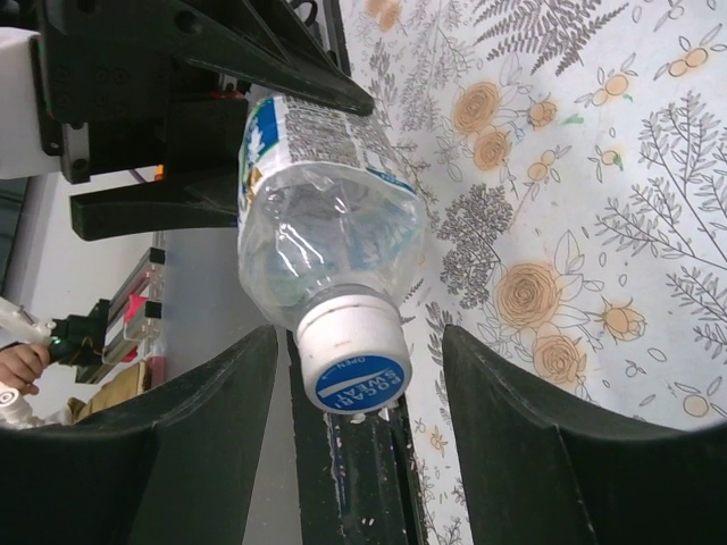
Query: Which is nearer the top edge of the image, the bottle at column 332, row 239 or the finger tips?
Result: The bottle at column 332, row 239 is nearer the top of the image than the finger tips.
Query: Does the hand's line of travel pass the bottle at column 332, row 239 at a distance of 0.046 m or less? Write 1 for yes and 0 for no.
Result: 1
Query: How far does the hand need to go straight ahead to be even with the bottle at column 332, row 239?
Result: Estimated 0.016 m.
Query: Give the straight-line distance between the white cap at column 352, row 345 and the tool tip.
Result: 0.036 m, roughly.
